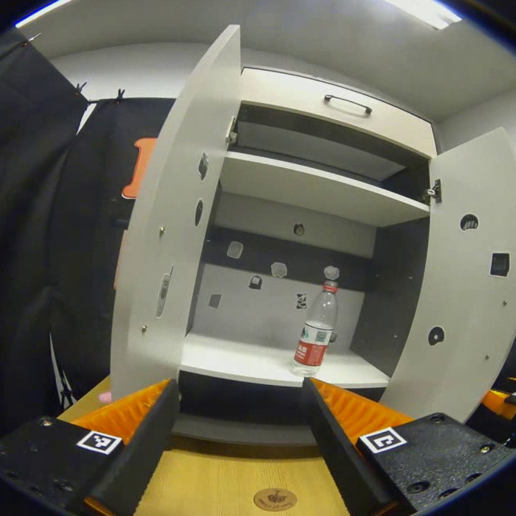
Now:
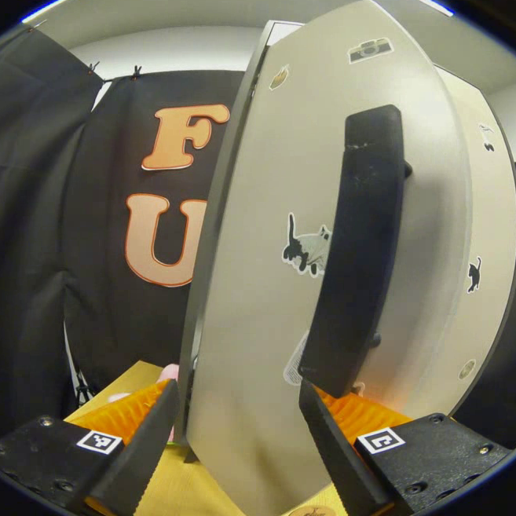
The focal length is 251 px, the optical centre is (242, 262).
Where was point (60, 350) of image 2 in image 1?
[46, 357]
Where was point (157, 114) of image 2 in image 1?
[137, 143]
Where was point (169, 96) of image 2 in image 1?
[149, 124]
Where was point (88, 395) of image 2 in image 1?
[72, 399]
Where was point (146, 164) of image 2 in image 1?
[126, 193]
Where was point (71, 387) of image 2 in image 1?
[55, 391]
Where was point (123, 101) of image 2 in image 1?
[106, 125]
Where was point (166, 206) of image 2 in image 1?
hidden
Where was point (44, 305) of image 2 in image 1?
[34, 316]
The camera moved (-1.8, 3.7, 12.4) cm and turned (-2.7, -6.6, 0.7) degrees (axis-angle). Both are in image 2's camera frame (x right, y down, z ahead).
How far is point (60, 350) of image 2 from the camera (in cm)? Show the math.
Match in image 1: (46, 357)
Lens distortion: too large to triangulate
Depth ~ 70.0 cm
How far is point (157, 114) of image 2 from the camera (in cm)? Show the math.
Match in image 1: (137, 143)
Lens distortion: too large to triangulate
Depth ~ 73.9 cm
